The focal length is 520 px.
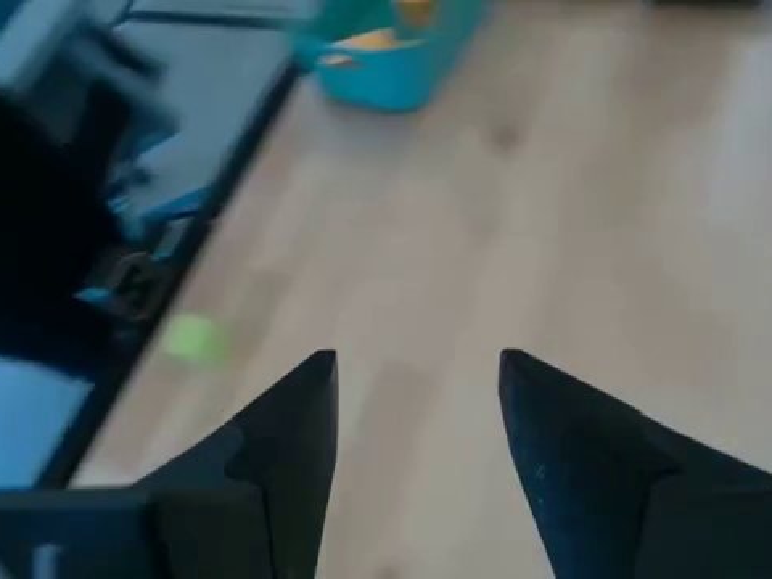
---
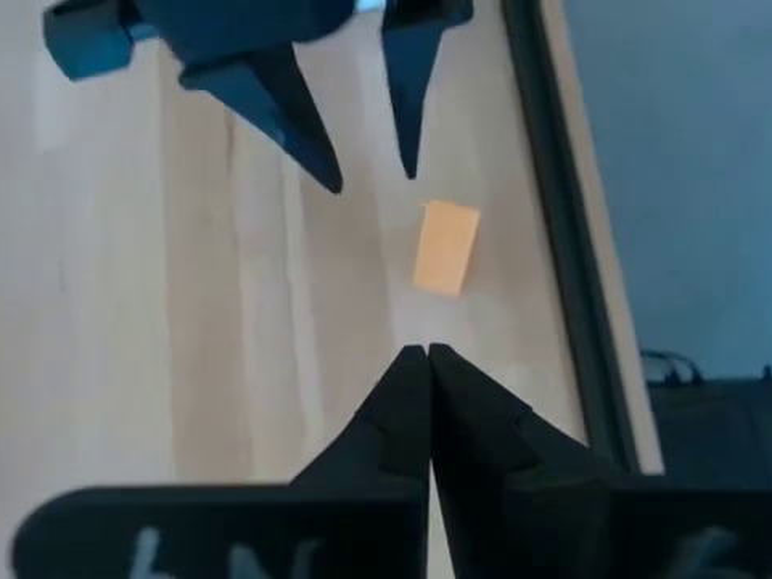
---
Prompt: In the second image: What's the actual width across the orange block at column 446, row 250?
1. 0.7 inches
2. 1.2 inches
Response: 2

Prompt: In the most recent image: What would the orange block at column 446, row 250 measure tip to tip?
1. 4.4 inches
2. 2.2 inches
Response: 2

